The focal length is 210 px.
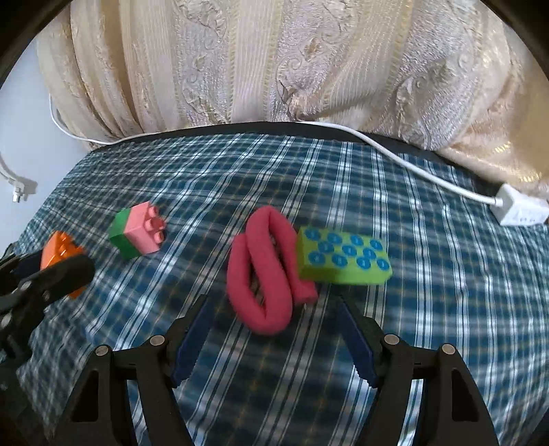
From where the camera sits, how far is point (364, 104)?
213 millimetres

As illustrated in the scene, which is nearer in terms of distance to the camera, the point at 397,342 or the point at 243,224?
the point at 397,342

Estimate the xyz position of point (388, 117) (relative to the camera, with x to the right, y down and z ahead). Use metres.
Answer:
(0.144, -0.158, 0.208)

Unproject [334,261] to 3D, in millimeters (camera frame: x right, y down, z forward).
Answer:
(32, 11, 113)

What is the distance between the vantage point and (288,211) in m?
0.17

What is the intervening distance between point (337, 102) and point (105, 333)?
1.146 feet

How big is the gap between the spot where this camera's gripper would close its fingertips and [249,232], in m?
0.05

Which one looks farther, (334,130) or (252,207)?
(334,130)

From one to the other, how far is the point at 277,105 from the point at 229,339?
299mm

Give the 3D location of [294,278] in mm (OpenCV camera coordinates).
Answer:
(10, 21, 120)

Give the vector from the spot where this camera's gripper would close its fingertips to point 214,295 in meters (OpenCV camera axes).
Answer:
(-0.042, -0.001, 0.004)

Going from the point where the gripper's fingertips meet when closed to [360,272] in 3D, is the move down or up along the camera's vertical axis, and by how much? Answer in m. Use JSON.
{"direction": "up", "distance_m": 0.019}

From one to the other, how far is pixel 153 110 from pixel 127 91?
90mm

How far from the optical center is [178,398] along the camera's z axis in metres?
0.09

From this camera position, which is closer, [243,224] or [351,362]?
[351,362]

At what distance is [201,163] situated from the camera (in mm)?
241

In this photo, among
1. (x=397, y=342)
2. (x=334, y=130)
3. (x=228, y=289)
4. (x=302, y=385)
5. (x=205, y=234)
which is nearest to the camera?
(x=397, y=342)

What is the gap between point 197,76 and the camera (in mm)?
240

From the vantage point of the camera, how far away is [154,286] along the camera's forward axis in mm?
140

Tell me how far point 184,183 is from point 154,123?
0.898 ft

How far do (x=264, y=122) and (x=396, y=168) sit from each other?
20.7cm

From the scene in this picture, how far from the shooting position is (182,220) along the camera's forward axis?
180mm

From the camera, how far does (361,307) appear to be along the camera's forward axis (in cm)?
12.1

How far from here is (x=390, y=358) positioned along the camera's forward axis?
60mm

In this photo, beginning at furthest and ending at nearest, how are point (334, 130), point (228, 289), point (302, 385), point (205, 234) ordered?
point (334, 130), point (205, 234), point (228, 289), point (302, 385)

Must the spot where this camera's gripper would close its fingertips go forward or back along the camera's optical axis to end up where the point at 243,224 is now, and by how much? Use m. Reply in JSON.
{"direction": "forward", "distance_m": 0.041}

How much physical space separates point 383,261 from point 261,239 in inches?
3.06
